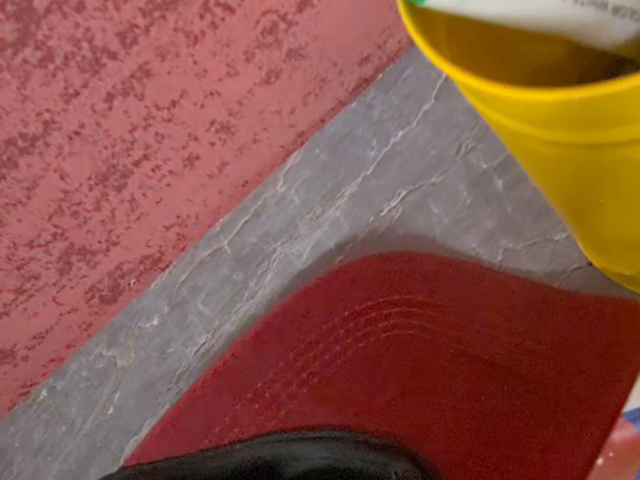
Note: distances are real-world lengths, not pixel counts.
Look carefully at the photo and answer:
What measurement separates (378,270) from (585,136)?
14.9 centimetres

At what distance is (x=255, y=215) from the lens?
0.331 metres

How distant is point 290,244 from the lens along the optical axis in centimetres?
30.8

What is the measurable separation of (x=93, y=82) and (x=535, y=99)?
215mm

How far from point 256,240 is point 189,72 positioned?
0.079 metres

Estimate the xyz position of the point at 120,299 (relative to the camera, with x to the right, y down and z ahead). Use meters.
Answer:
(-0.106, 0.035, 0.384)

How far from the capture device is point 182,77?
0.936ft

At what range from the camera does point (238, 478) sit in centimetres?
20.6

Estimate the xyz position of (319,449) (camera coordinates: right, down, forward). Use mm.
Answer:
(1, 65, 202)

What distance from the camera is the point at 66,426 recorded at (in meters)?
0.381

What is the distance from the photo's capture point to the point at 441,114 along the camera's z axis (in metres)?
0.270

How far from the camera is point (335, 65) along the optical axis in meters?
0.296

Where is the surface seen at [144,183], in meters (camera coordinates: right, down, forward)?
(-0.076, -0.023, 0.323)

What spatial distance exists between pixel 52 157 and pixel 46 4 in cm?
6.6

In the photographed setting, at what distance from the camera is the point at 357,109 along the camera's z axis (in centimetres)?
30.8

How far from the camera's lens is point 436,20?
0.443ft
